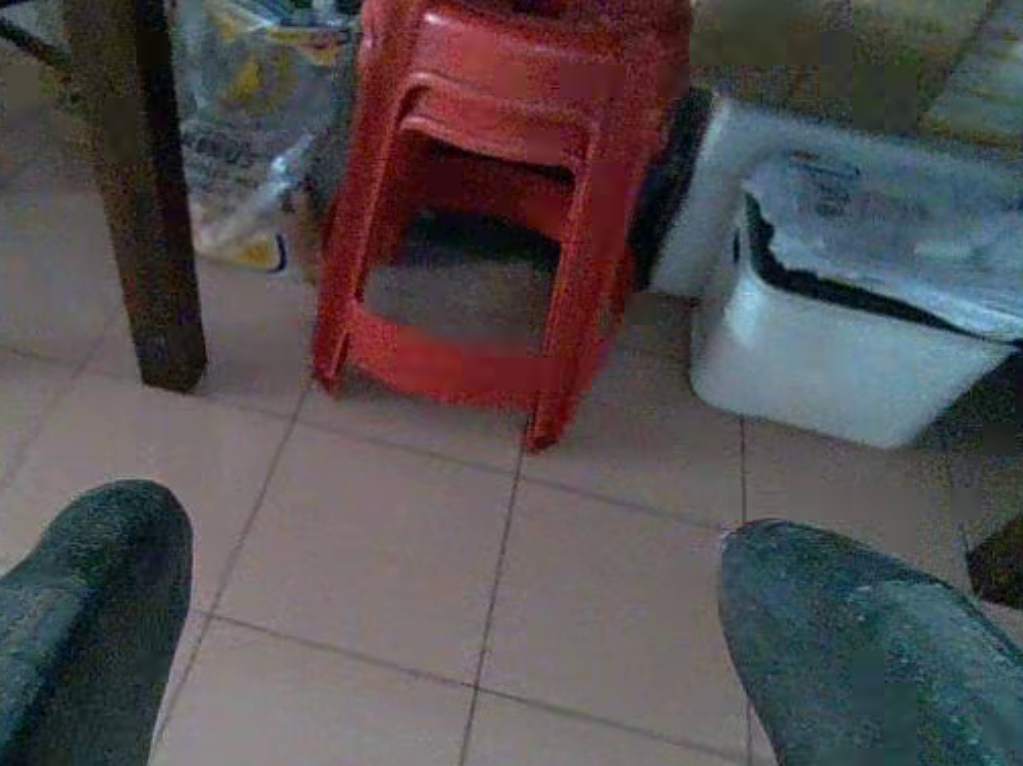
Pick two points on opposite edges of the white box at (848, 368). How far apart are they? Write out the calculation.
True size: about 31.0 cm
Edges: (706, 291), (937, 416)
Apparent size = sqrt((937 - 706)^2 + (416 - 291)^2) = 263 px
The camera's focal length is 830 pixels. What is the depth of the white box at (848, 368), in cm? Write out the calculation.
Distance = focal length * true size / apparent size = 830 * 31.0 / 263 = 97.8 cm
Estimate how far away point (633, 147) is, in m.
0.738
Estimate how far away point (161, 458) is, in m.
0.926
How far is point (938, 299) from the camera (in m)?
0.862
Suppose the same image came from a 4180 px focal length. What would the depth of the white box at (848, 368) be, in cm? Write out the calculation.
Distance = focal length * true size / apparent size = 4180 * 31.0 / 263 = 492.7 cm
